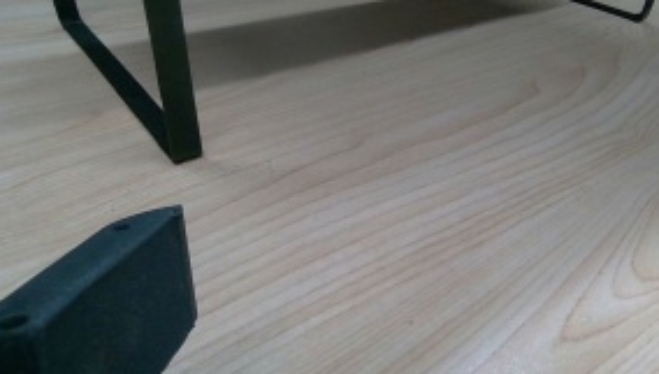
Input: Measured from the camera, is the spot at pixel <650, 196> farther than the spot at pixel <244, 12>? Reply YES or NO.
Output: NO.
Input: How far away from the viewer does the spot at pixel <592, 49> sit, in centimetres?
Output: 41.8 centimeters.
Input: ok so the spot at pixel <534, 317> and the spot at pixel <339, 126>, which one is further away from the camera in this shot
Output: The spot at pixel <339, 126>.
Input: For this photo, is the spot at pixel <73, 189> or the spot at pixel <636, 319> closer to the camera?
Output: The spot at pixel <636, 319>.
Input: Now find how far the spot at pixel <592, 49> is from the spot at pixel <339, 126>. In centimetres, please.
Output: 26.3 centimeters.
